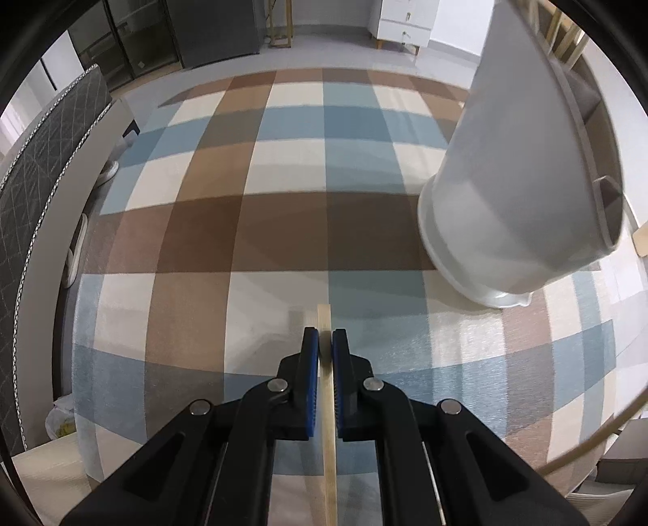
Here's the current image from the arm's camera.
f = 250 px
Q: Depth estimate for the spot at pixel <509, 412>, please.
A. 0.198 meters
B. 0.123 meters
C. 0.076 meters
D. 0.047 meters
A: B. 0.123 meters
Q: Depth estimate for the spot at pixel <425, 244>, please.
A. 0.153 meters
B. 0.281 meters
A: A. 0.153 meters
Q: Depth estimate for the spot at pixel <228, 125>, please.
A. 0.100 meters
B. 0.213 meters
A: B. 0.213 meters
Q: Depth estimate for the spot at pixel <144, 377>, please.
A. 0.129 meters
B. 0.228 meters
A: A. 0.129 meters
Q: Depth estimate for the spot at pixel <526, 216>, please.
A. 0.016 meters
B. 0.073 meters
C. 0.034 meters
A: B. 0.073 meters
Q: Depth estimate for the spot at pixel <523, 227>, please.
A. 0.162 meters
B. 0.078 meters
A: B. 0.078 meters
